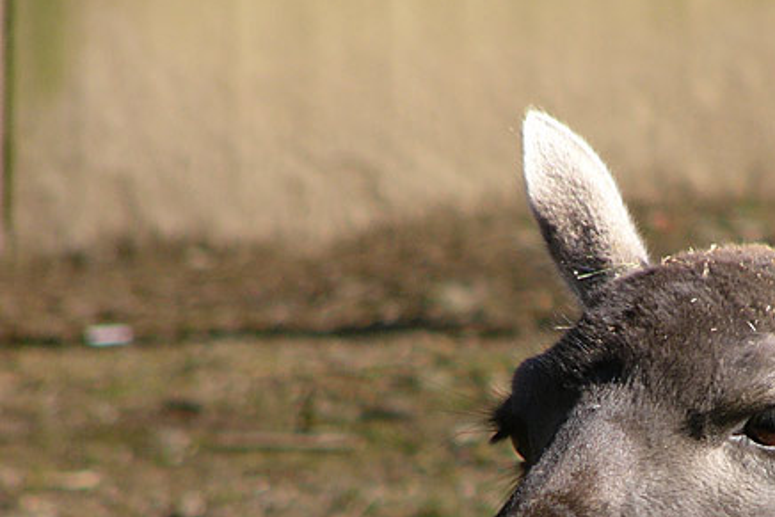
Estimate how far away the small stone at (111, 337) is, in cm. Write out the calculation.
Endpoints: (83, 337), (134, 334)
Actual size ≈ 24.7 cm
Size in pixels = √((134 − 83)² + (337 − 334)²) = 51 px
Focal length ≈ 3170 px
Depth = focal length × actual size / size in pixels = 3170 × 24.7 / 51 = 1535.3 cm
